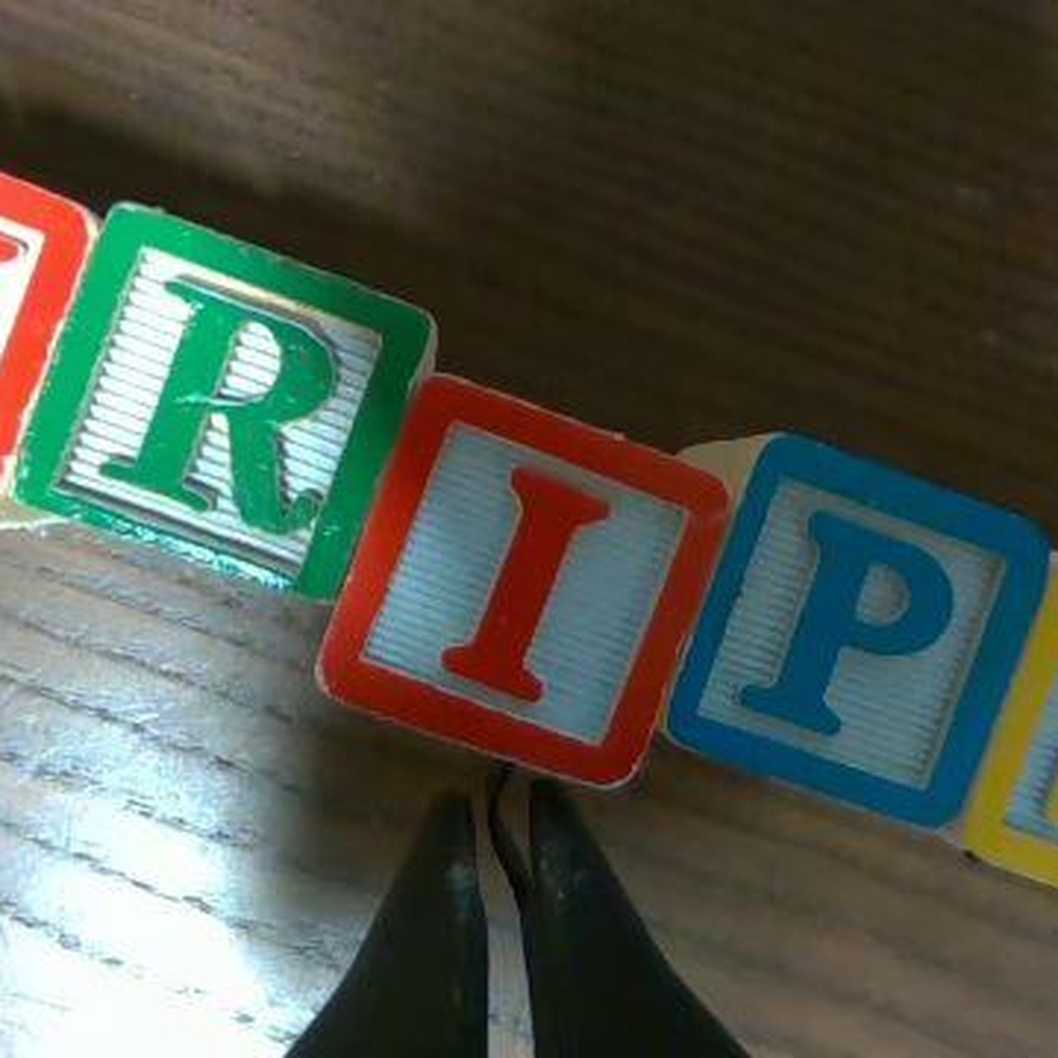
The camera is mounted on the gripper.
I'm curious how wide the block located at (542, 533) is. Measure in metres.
0.030m
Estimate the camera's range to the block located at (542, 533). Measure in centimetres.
8.4cm
